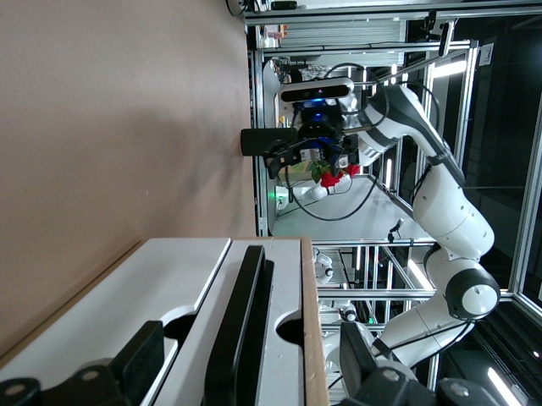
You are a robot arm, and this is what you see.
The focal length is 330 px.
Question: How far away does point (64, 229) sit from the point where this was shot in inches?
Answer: 11 inches.

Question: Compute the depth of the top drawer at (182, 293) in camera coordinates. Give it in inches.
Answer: 11 inches.

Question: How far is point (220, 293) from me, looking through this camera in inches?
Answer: 11 inches.

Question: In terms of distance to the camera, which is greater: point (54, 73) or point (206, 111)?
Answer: Point (206, 111).

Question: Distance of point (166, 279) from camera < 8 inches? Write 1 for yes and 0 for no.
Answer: 0

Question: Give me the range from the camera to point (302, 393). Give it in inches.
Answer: 7 inches.

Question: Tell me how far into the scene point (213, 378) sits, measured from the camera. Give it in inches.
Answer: 6 inches.

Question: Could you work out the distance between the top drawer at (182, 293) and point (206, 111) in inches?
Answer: 21 inches.

